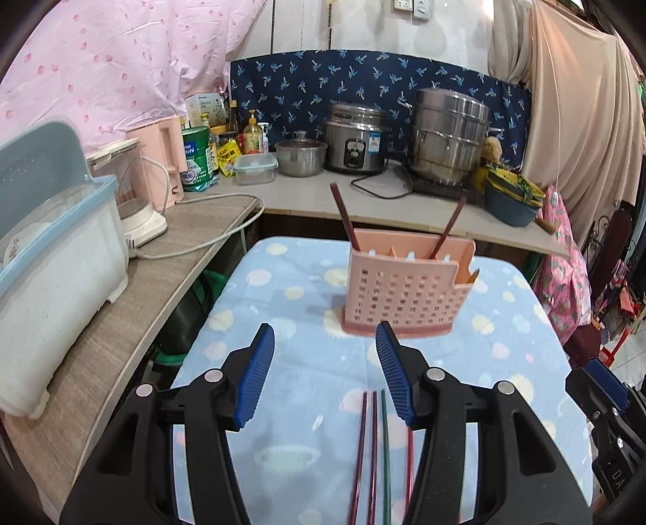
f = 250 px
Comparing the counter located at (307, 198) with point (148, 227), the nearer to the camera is point (148, 227).
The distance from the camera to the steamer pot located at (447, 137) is 63.3 centimeters.
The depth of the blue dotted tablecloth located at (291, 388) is 29.4 centimeters.
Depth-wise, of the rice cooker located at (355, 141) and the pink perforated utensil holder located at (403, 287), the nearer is the pink perforated utensil holder.
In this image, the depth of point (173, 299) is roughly 32.6 centimeters.
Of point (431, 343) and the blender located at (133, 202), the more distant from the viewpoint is the blender located at (133, 202).
